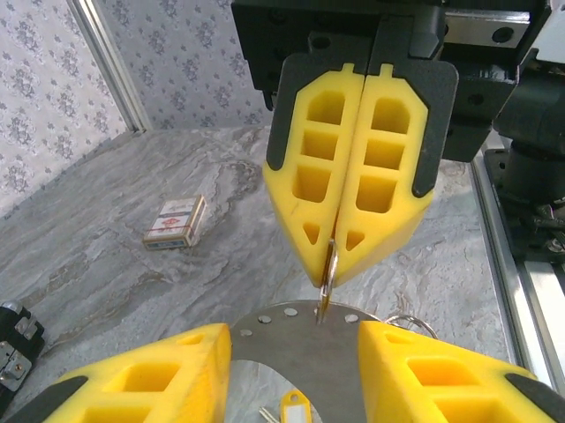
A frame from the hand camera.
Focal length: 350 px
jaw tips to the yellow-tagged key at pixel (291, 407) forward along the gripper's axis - 0.101 metres
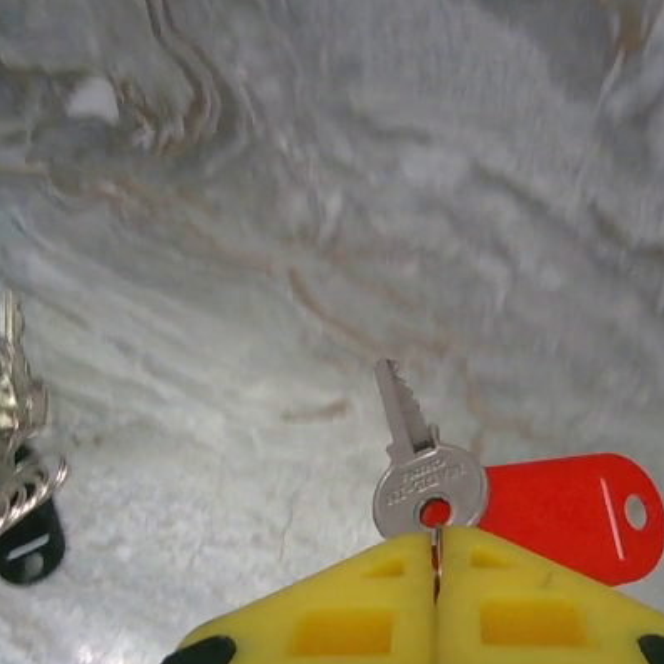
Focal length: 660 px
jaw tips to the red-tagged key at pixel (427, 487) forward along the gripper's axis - 0.008 metres
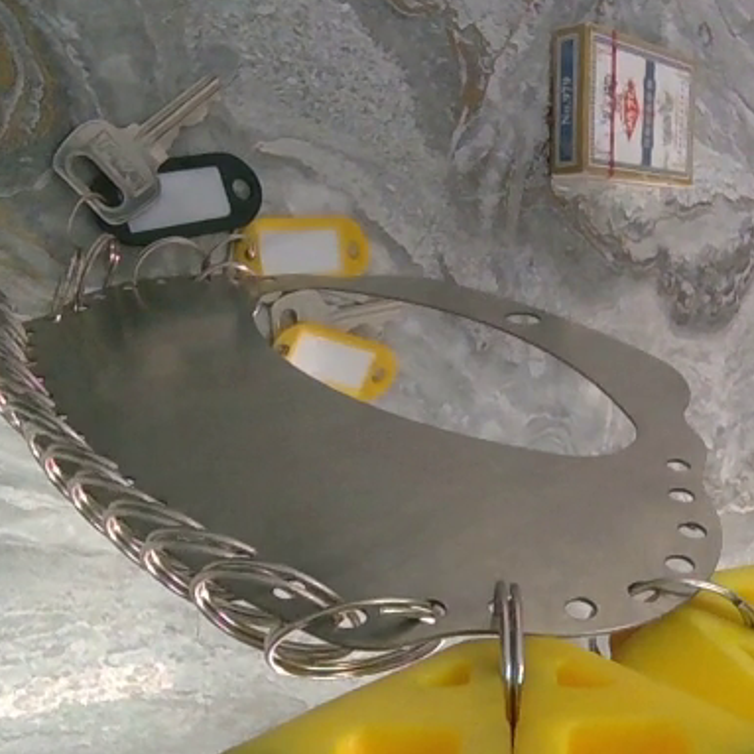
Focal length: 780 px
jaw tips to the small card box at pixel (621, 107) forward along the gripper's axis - 0.279 metres
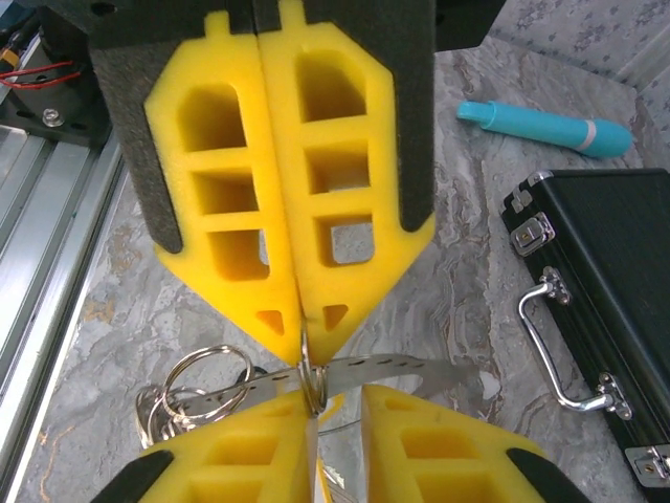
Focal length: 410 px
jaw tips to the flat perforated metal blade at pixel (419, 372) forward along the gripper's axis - 0.163 metres
